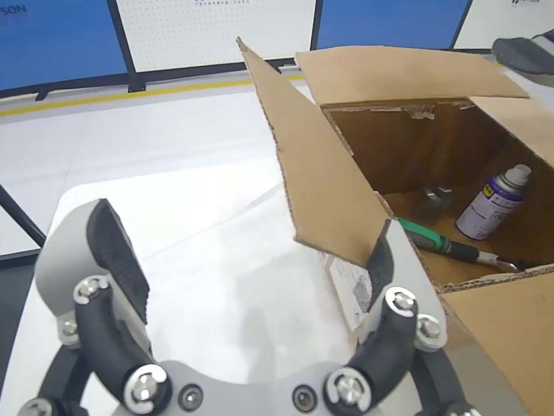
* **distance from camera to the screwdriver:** 0.34 m
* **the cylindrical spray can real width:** 0.04 m
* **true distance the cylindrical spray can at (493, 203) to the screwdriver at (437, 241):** 0.08 m
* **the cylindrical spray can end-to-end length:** 0.11 m
